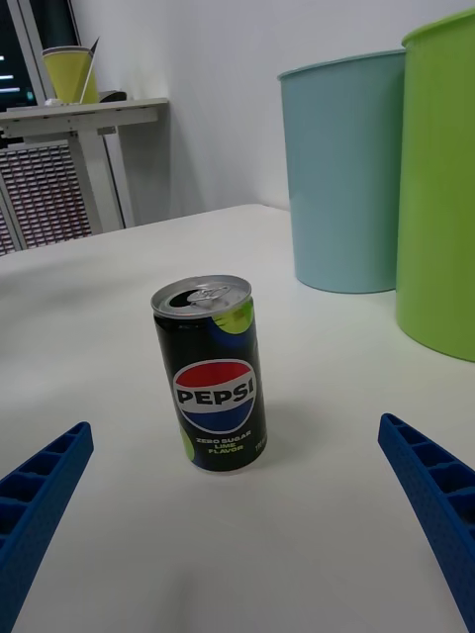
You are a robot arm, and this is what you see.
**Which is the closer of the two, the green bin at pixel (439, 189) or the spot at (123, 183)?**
The green bin at pixel (439, 189).

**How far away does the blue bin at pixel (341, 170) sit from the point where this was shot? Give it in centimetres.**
36.7 centimetres.

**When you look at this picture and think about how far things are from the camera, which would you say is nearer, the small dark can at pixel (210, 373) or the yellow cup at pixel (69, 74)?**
The small dark can.

